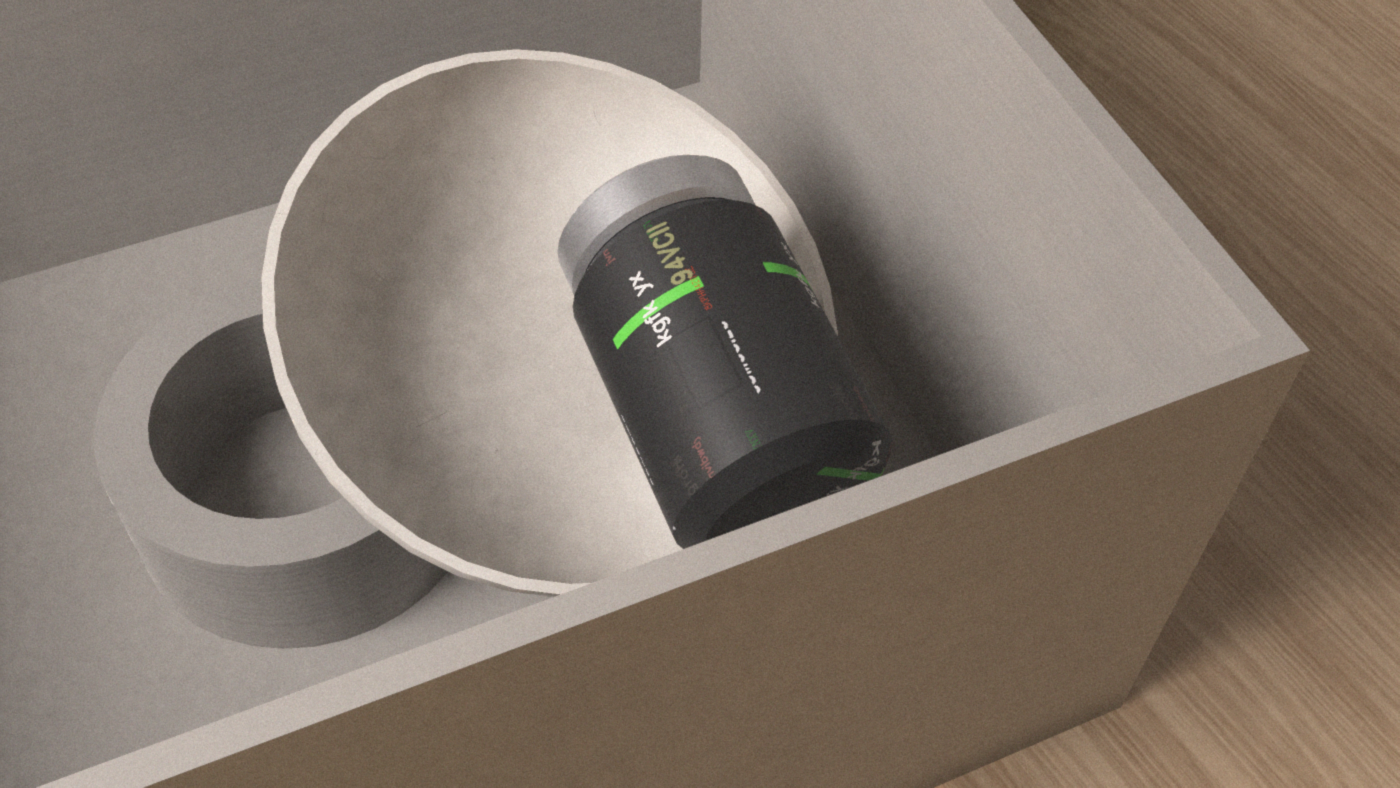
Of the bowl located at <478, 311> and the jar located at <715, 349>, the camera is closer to the jar.
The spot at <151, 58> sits 20.0 inches from the camera.
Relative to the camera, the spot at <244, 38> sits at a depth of 20.3 inches.
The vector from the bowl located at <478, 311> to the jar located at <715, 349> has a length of 4.5 inches.
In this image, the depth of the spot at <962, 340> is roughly 18.4 inches.
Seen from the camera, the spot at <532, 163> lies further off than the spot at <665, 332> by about 3.5 inches.
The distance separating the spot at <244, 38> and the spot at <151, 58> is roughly 1.2 inches.
